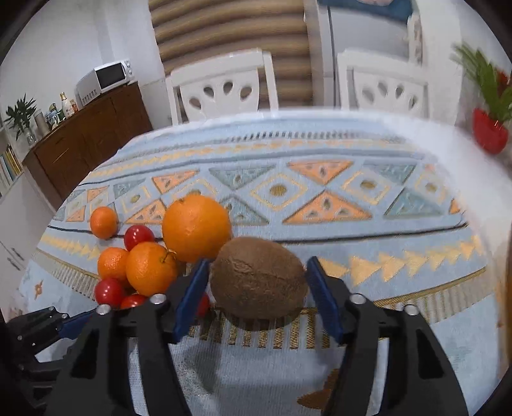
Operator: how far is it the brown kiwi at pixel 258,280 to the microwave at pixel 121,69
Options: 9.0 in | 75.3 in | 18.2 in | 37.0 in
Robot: 75.3 in
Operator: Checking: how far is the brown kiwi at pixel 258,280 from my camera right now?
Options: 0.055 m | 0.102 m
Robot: 0.102 m
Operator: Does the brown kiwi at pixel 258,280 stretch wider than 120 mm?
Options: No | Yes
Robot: No
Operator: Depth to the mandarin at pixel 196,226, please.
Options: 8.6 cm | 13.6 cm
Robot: 13.6 cm
